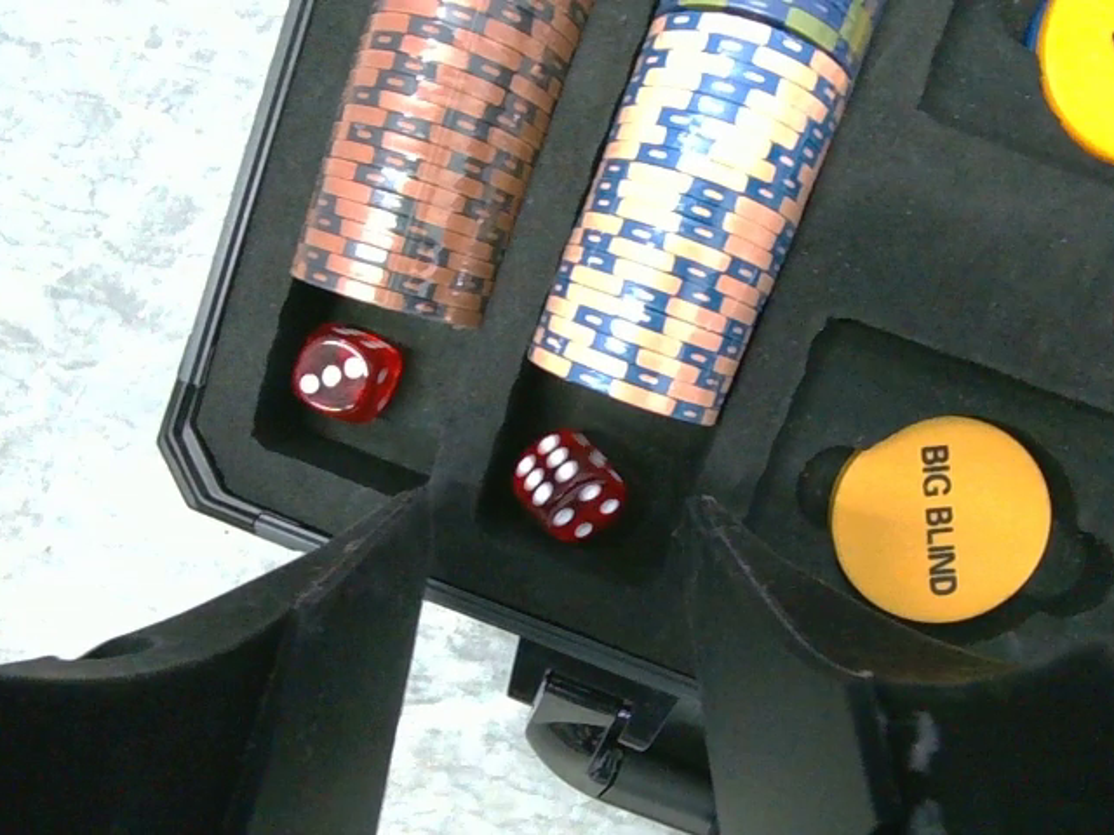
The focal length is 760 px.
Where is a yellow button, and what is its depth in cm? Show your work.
Position in the image: (940, 500)
Edge pixels: (844, 571), (1040, 473)
Size in pixels = √((1040 - 844)² + (571 - 473)²) = 219 px
Actual size ≈ 4.8 cm
Distance from the camera = focal length · actual size / size in pixels = 760 · 4.8 / 219 = 16.7 cm
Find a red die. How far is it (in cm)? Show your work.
Position in the image: (345, 373)
Edge pixels: (300, 355), (394, 391)
Size in pixels = √((394 - 300)² + (391 - 355)²) = 101 px
Actual size ≈ 2.1 cm
Distance from the camera = focal length · actual size / size in pixels = 760 · 2.1 / 101 = 15.8 cm
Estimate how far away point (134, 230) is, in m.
0.21
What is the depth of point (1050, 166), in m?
0.14
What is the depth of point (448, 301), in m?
0.14
